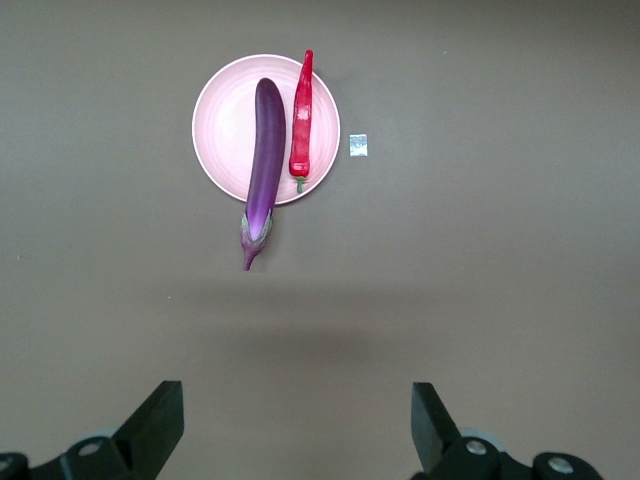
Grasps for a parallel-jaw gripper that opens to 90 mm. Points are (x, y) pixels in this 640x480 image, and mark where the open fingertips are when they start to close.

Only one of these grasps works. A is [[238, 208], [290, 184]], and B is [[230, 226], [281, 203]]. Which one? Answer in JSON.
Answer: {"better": "A", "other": "off_balance"}

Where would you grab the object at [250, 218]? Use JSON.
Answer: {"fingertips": [[245, 174], [289, 179]]}

